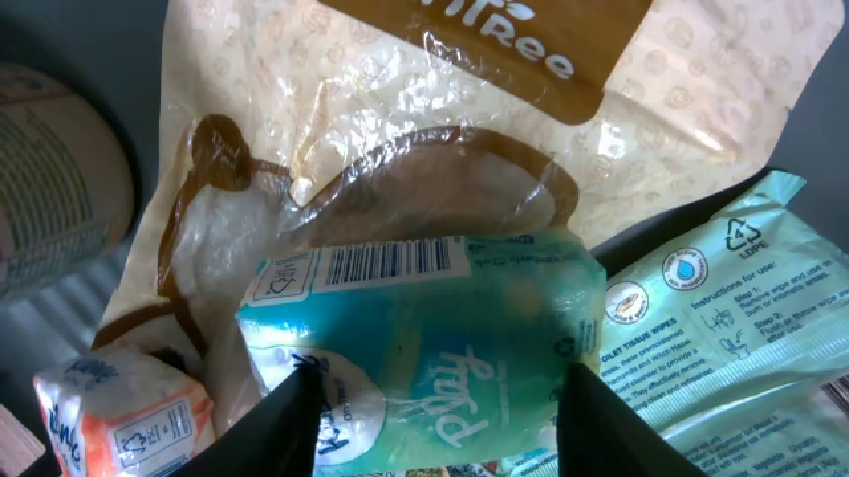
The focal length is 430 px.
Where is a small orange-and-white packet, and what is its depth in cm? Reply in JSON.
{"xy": [121, 411], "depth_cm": 11.0}
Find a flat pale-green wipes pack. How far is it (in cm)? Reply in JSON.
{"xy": [723, 333], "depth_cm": 11.6}
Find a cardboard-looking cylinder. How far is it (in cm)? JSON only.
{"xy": [53, 174], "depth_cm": 10.9}
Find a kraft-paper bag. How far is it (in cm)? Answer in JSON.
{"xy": [637, 80], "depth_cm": 9.6}
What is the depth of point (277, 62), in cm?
10.5
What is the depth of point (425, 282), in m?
0.088
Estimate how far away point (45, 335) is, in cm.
15.9
